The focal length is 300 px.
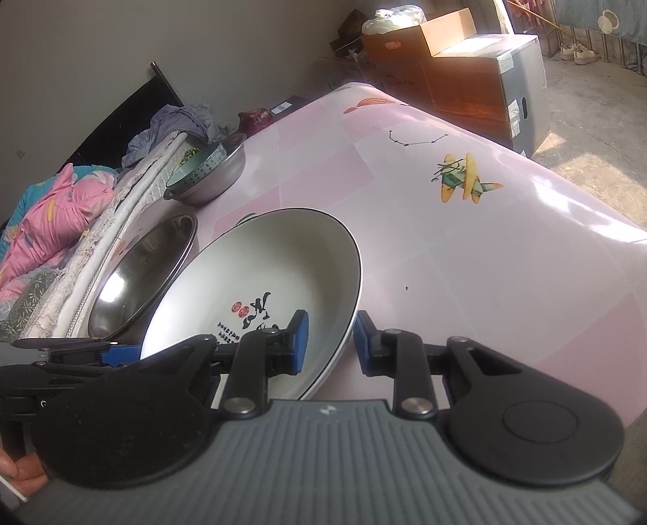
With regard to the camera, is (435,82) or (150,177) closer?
(435,82)

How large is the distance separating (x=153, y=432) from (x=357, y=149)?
33.6 cm

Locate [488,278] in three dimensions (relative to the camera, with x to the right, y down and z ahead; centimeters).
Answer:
(9.3, 1.8, 15.8)

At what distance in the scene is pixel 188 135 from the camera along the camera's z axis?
1.494 meters

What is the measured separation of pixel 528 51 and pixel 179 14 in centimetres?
192.9

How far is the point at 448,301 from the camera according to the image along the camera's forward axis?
16.1 cm

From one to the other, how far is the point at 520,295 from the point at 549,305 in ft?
0.061

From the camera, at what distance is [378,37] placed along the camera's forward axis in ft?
2.888

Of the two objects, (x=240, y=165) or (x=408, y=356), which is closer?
(x=408, y=356)

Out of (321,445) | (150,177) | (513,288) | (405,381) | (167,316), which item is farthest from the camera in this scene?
(150,177)

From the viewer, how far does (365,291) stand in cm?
19.4

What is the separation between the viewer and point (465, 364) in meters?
0.071

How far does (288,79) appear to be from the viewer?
69.05 inches

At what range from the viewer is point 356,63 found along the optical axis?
1.460 metres

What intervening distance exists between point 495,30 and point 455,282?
54.87 inches

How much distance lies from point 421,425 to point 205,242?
13.77 inches

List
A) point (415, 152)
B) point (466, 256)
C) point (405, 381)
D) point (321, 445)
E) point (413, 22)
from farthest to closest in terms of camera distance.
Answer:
point (413, 22), point (415, 152), point (466, 256), point (405, 381), point (321, 445)

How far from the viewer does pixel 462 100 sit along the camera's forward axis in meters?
0.834

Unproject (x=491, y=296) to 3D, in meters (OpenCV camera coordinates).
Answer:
(0.092, 0.027, 0.150)

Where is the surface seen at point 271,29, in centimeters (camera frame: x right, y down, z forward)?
(-35.0, -138.4, 153.1)

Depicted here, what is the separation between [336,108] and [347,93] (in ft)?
0.307

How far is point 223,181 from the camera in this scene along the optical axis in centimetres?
42.8

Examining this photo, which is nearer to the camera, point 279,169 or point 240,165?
point 279,169
